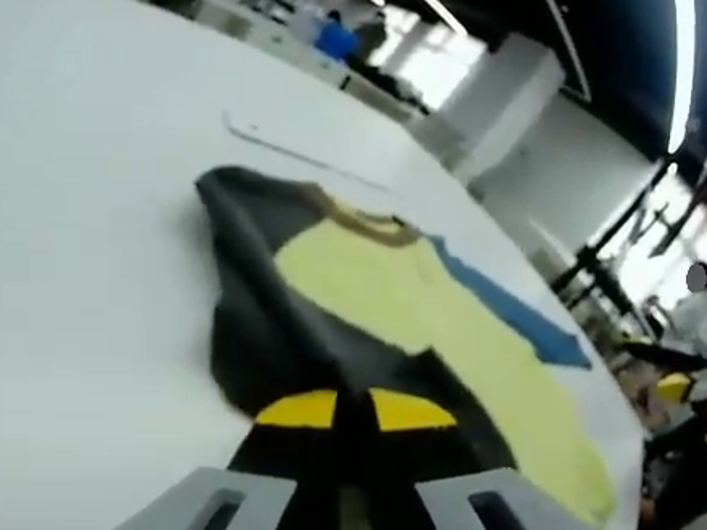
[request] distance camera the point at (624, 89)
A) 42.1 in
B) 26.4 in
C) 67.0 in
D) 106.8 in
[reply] D
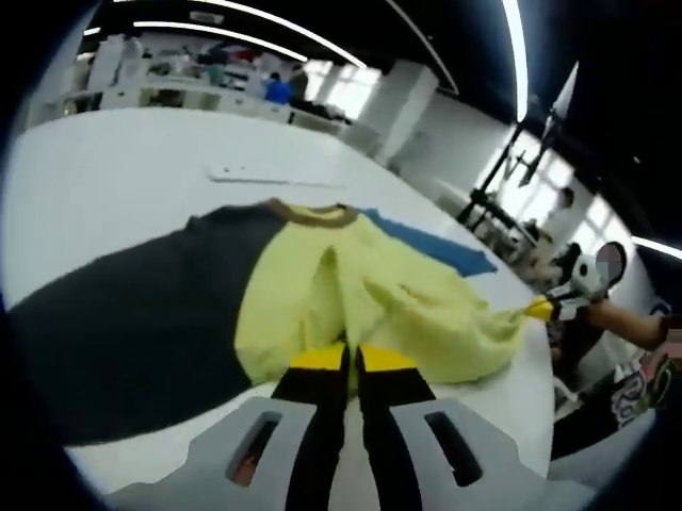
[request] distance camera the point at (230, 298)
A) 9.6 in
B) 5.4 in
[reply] B
